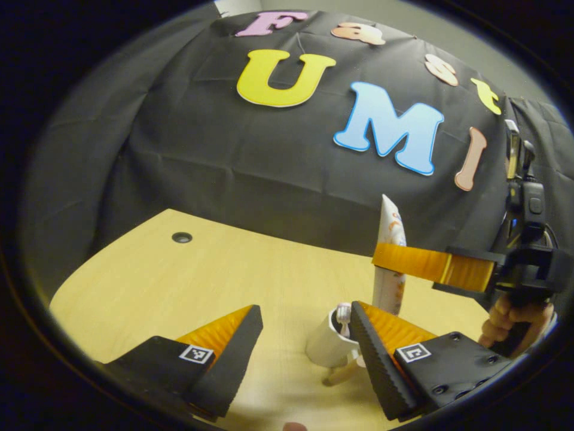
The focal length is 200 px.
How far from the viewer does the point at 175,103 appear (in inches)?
20.27

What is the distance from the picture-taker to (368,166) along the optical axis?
57.5 cm

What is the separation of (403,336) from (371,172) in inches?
23.79

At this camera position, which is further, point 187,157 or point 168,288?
point 187,157

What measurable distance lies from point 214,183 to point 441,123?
0.894m

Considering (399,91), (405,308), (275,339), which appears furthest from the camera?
(399,91)

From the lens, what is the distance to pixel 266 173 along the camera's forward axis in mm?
597

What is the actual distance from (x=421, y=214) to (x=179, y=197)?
2.988 feet

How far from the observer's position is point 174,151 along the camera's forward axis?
1.899 feet

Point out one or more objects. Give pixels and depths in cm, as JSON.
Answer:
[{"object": "cup", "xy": [329, 344], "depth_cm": 18.7}]

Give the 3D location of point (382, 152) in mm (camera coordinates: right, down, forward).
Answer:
(331, -257, 581)

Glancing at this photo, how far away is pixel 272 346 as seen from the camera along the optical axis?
221 millimetres

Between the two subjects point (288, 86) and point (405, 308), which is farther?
point (288, 86)

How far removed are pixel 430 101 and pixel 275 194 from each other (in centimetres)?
75.3

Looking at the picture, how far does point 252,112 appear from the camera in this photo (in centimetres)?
53.5

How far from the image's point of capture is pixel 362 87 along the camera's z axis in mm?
494

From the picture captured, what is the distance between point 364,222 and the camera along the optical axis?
2.078ft

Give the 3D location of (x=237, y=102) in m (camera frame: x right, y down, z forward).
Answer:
(-0.176, -0.428, 0.523)
